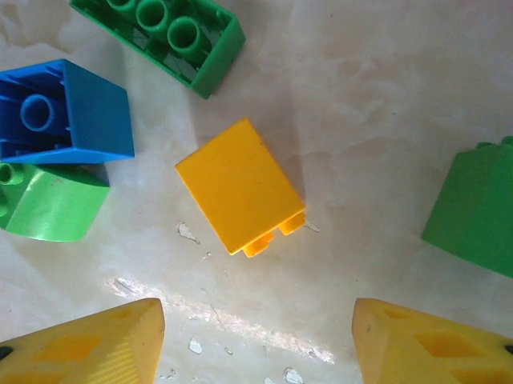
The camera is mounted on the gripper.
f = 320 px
Judging by the photo, is the edge green brick located at x=473, y=212 more to the left or more to the right than the long green brick located at x=172, y=36?
right

If the gripper has to reach the edge green brick located at x=473, y=212, which way should it move vertically in the image, up or down?
up

The long green brick located at x=172, y=36 is the goal: which vertical direction on screen gets the edge green brick located at x=473, y=212 there?
up

